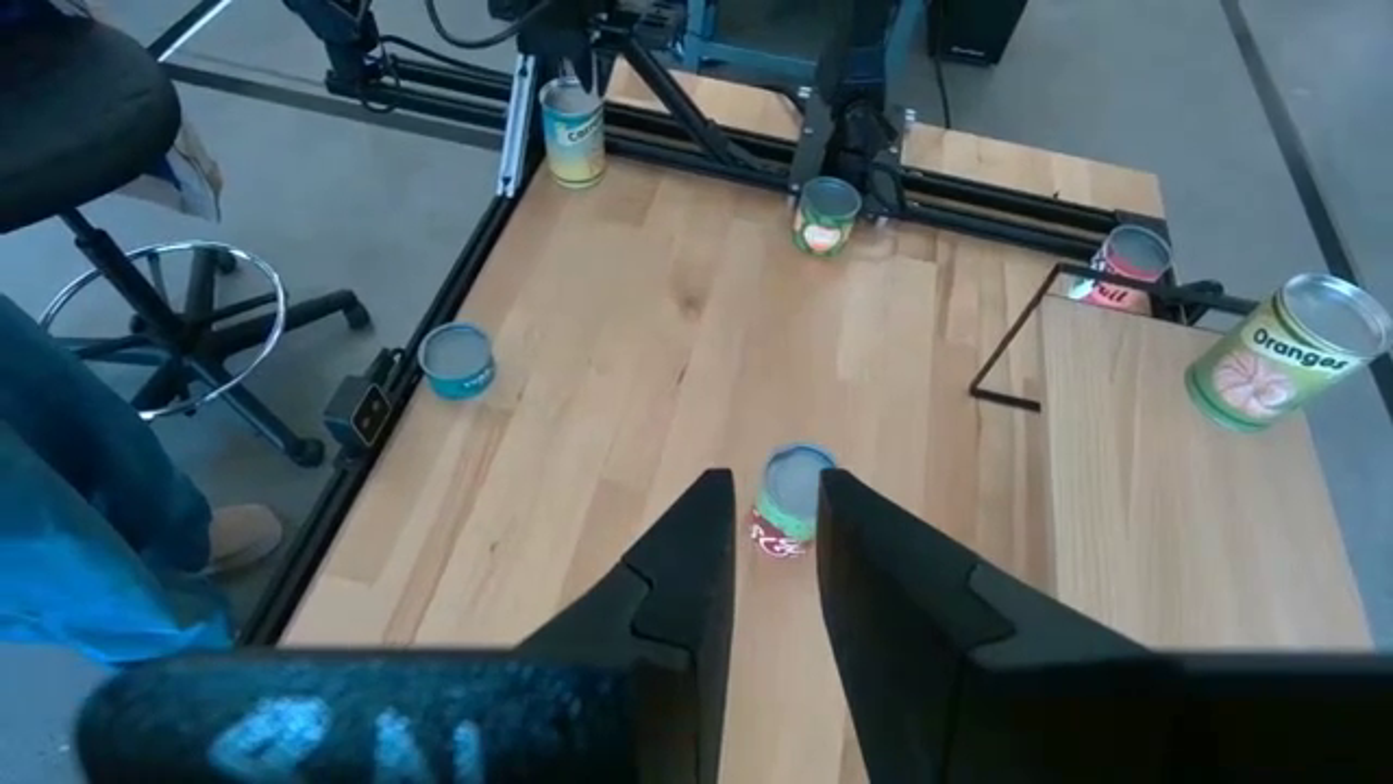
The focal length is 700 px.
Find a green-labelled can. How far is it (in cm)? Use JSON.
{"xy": [830, 199], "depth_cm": 75.5}
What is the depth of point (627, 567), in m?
0.073
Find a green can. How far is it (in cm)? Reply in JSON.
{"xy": [1317, 327], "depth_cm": 44.3}
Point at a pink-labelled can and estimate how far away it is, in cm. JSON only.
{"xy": [786, 504], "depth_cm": 52.7}
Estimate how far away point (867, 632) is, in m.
0.081
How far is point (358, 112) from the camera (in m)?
2.121
